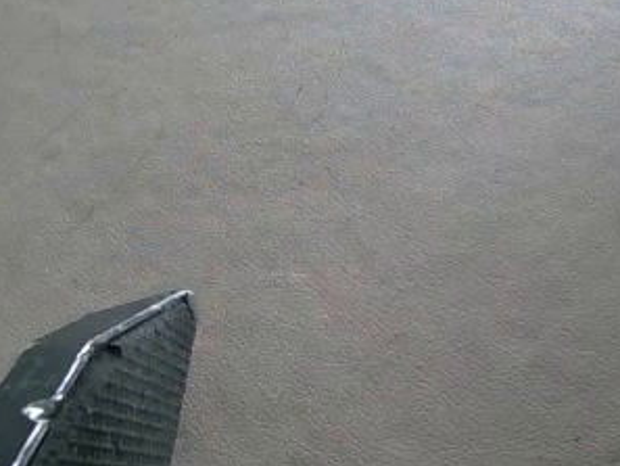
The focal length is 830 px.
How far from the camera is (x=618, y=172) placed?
0.371 feet

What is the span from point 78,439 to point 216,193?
5.5 cm

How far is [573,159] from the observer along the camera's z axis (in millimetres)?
116

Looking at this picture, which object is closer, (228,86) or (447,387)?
(447,387)

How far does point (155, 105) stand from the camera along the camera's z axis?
13.6cm

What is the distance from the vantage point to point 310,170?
0.12 meters

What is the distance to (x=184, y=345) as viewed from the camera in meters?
0.10

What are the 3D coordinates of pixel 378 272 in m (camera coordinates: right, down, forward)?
(0.009, 0.005, 0.111)

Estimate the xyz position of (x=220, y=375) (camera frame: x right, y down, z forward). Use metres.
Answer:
(-0.011, 0.018, 0.107)

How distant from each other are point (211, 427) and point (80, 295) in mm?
28

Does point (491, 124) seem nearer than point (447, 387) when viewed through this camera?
No

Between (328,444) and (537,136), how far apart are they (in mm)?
54

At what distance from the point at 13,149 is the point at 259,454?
0.218 ft

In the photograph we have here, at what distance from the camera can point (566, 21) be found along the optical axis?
0.431ft

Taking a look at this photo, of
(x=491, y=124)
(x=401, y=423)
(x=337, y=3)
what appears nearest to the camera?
(x=401, y=423)

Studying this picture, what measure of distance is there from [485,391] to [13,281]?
6.7 cm

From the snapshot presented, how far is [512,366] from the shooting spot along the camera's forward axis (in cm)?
10.0

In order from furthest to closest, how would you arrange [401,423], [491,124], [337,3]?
[337,3] > [491,124] > [401,423]

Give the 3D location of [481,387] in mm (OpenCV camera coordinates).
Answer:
(21, 19, 99)

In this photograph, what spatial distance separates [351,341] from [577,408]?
0.096 ft

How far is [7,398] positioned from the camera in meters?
0.07

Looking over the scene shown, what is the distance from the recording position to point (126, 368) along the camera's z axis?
3.27 inches

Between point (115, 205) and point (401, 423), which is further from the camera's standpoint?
point (115, 205)
